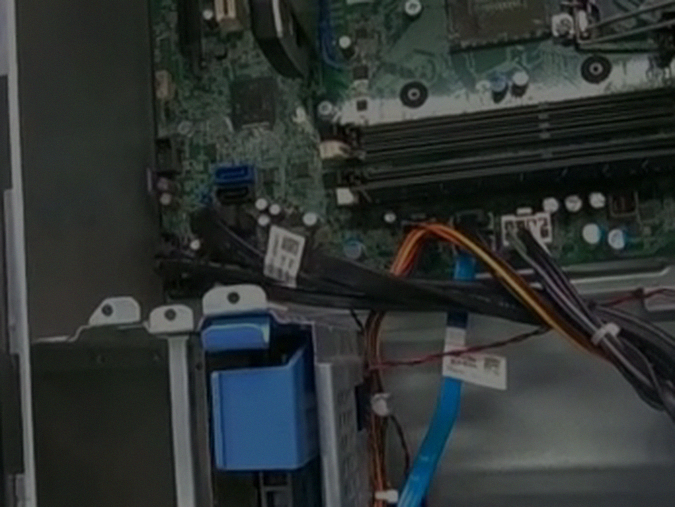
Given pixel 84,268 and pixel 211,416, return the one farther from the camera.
Pixel 84,268
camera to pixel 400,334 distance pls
Roughly 34.0 cm
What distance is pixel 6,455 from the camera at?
Roughly 19.5 cm
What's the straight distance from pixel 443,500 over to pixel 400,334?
Roughly 7.6 cm
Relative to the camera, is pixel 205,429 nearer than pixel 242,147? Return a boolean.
True
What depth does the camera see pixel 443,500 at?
Roughly 34.0 cm
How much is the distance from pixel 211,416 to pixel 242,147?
Roughly 17.9 cm
